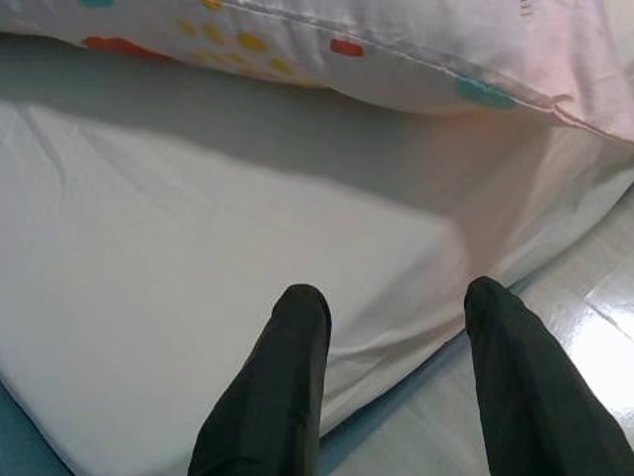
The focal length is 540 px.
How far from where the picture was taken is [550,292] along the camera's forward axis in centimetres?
70.2

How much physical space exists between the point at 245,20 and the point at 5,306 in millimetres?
248

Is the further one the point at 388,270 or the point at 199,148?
the point at 199,148

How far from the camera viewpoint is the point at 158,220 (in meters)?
0.366

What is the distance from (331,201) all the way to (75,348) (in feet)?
0.611

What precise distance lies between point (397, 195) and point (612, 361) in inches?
19.19

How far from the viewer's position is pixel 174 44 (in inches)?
13.11

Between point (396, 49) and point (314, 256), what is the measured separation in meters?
0.133

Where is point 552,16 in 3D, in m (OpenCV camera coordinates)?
(0.105, -0.099, 0.233)

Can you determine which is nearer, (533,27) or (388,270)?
(533,27)

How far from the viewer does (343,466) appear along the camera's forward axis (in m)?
0.687

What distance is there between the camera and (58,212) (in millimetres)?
388

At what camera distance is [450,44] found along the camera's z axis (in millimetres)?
238

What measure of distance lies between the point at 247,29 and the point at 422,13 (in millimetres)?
96

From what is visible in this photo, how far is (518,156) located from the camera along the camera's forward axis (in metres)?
0.324

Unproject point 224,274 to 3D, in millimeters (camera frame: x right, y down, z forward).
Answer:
(-57, 24, 341)

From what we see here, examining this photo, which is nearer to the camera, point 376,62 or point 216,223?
point 376,62

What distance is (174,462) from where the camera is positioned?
0.319m

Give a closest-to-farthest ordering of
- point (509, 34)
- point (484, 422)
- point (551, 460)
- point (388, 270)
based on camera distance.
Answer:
point (551, 460)
point (484, 422)
point (509, 34)
point (388, 270)

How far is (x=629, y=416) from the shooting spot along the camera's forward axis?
62.2 centimetres

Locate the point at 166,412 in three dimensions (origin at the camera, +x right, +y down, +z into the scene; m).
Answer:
(-0.089, 0.103, 0.324)

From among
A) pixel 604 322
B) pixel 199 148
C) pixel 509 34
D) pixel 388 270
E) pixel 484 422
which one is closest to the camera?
pixel 484 422

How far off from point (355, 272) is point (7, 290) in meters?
0.237
